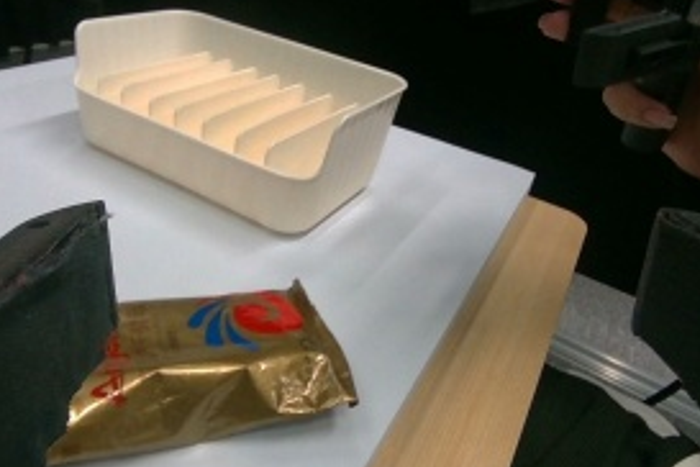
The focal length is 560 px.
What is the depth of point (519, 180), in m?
0.534
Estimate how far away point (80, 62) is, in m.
0.434
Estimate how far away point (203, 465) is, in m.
0.229
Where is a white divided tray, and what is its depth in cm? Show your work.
Position in the image: (244, 109)
Edges: (77, 69), (375, 165)
Size in pixels = √((375 - 77)² + (165 - 69)²) = 313 px
Actual size ≈ 24.6 cm
Depth = focal length × actual size / size in pixels = 560 × 24.6 / 313 = 44.0 cm
